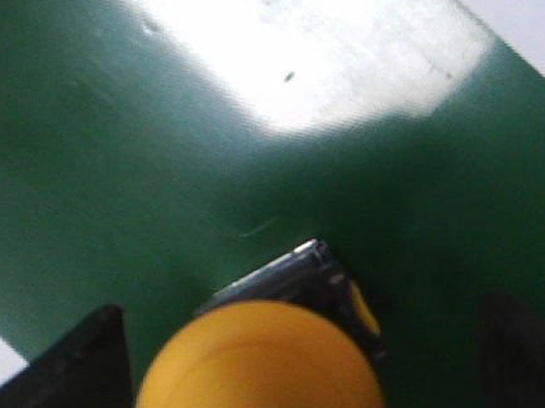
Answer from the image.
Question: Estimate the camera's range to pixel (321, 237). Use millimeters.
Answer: It's about 164 millimeters away.

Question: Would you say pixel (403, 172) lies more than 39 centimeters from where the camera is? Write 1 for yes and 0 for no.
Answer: 0

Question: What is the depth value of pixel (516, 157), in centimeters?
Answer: Depth: 15.8 centimeters.

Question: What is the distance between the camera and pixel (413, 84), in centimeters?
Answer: 16.0 centimeters from the camera.

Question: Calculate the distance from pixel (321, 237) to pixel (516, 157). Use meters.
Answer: That's roughly 0.054 meters.

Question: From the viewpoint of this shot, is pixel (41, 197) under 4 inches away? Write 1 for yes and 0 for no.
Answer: 0

